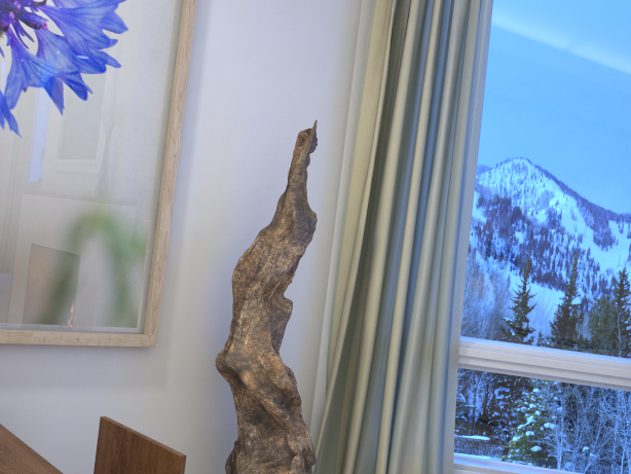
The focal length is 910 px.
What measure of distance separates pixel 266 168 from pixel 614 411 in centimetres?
125

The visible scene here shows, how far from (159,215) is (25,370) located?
0.52 m

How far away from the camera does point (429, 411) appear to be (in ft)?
8.84

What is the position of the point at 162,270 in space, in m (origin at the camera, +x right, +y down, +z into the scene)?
(-0.41, 0.09, 2.42)

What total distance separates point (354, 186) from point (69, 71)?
3.01ft

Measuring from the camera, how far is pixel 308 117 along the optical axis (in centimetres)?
270

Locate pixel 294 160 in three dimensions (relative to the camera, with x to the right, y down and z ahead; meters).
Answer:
(-0.06, -0.21, 2.47)

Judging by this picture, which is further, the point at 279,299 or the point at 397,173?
the point at 397,173

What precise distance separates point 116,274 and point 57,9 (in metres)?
0.68

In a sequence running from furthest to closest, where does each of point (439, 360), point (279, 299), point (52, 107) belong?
point (439, 360), point (279, 299), point (52, 107)

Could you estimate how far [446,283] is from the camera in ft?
8.75

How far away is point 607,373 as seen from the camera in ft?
8.83

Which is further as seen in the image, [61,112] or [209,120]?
[209,120]

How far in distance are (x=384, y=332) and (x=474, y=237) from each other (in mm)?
409

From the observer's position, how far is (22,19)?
2171 millimetres

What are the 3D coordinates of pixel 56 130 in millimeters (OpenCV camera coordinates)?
(-643, -265, 2243)

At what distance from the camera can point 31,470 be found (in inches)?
64.8

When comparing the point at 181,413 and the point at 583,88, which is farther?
the point at 583,88

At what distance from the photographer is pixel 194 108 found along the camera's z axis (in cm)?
248

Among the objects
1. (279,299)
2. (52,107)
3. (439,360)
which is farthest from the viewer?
(439,360)

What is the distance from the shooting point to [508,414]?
2.74 meters

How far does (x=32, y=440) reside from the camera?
7.47 ft

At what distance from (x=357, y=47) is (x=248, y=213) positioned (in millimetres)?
631
